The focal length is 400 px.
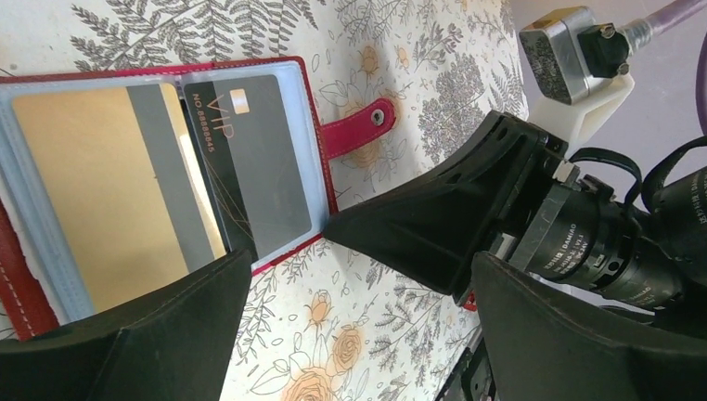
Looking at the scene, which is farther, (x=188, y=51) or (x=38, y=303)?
(x=188, y=51)

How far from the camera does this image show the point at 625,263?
0.21m

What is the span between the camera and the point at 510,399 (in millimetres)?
106

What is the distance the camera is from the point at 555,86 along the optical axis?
7.85 inches

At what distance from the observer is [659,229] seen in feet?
0.64

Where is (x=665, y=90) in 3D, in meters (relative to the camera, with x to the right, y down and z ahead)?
(0.401, -0.141, 0.494)

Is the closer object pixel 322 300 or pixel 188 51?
pixel 188 51

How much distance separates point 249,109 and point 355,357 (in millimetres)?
172

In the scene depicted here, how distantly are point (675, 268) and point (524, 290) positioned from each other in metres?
0.17

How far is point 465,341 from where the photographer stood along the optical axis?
1.263 ft

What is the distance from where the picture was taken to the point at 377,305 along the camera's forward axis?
28.2cm

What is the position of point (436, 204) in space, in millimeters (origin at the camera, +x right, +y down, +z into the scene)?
(45, 2, 215)

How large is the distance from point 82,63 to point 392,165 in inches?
7.85

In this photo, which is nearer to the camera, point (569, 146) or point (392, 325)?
point (569, 146)

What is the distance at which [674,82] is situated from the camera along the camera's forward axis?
19.12 inches

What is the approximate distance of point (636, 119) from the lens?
0.53 metres

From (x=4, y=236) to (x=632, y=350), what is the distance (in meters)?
0.17
